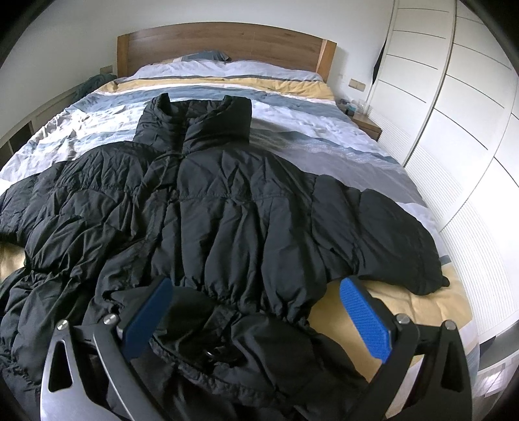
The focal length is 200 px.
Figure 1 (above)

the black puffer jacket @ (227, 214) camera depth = 257mm.
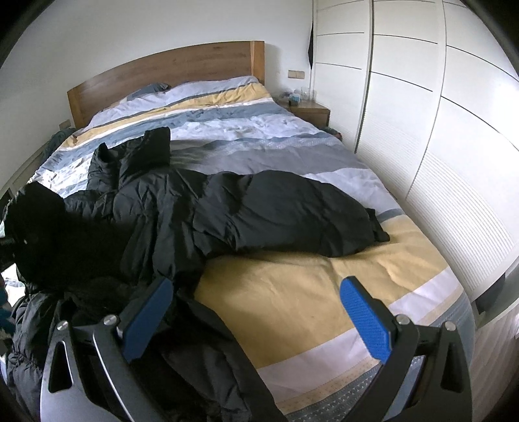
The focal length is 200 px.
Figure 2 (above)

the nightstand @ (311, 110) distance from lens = 1434mm.
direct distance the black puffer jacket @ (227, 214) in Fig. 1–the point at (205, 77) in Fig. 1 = 1234mm.
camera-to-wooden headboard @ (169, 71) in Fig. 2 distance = 1194mm.
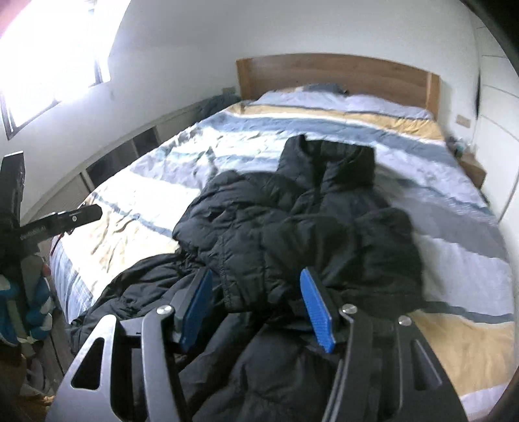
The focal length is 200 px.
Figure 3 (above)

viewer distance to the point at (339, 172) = 475mm.
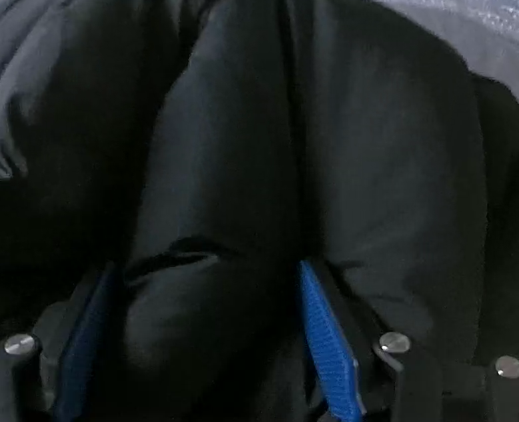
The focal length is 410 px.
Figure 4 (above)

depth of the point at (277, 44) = 127mm.
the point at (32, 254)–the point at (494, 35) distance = 336mm.
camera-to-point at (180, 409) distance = 99mm.
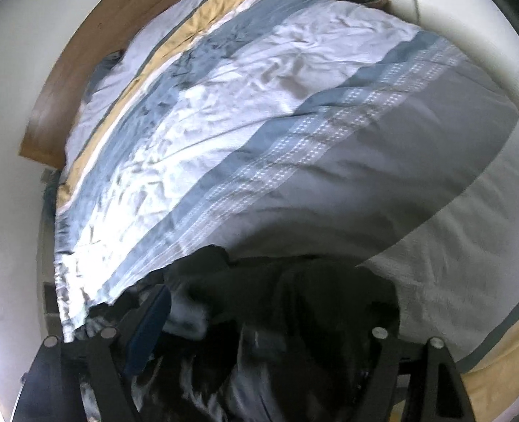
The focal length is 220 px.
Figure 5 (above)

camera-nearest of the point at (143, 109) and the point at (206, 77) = The point at (206, 77).
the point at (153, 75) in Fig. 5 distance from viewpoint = 726mm.
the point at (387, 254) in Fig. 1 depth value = 231mm.
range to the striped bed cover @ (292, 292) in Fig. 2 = 264mm.
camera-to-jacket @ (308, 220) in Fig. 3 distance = 258mm.
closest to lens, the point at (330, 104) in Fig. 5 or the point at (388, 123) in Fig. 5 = The point at (388, 123) in Fig. 5.
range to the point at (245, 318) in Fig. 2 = 238mm.
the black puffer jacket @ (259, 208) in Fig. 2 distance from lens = 311mm.
